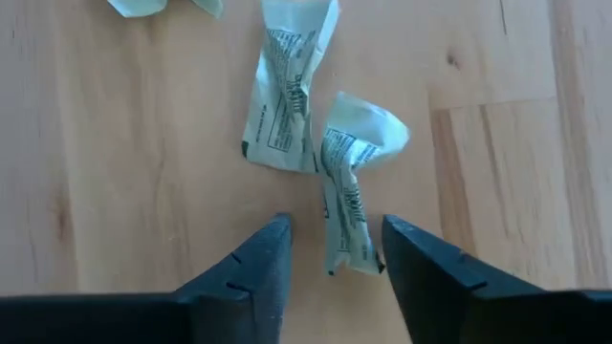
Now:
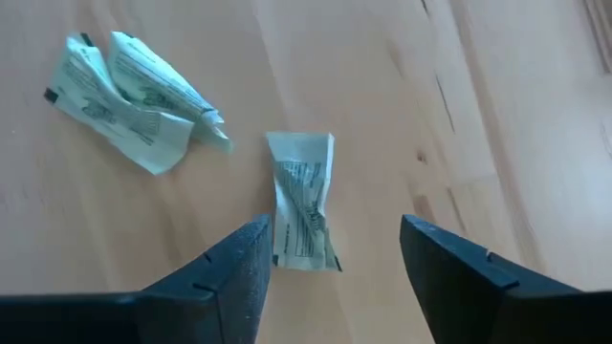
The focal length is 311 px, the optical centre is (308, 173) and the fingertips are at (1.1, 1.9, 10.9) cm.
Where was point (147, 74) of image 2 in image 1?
out of view
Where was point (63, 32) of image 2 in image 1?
out of view
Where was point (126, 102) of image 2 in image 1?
out of view
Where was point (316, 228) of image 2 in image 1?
[296, 111]
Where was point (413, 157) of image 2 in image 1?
[441, 57]
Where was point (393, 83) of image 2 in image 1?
out of view
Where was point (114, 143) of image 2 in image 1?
out of view
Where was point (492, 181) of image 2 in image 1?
[548, 105]
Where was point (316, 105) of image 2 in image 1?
out of view
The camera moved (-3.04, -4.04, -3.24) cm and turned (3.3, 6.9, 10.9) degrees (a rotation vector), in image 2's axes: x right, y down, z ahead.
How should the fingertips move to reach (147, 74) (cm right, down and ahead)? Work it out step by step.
Same point in image 1: out of view, so can't triangulate
Estimated depth ≈ 12.1 cm
Right of the camera = (x - centre x) × depth / focal length = (147 - 308) × 12.1 / 311 = -6.3 cm
Down from the camera = (y - centre y) × depth / focal length = (74 - 173) × 12.1 / 311 = -3.9 cm
Offset = (right, down, depth) - fingertips = (-6.3, -3.9, 12.1) - (1.1, 1.9, 10.9) = (-7.4, -5.8, 1.2) cm
Would the fingertips close on that exact spot? no
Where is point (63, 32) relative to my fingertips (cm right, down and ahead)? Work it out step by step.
Same point in image 1: out of view, so can't triangulate
Estimated depth ≈ 12.8 cm
Right of the camera ≈ -10.3 cm
Down from the camera ≈ -5.9 cm
Offset = (right, down, depth) - fingertips = (-10.3, -5.9, 12.8) - (1.1, 1.9, 10.9) = (-11.4, -7.8, 1.9) cm
Would the fingertips close on that exact spot? no
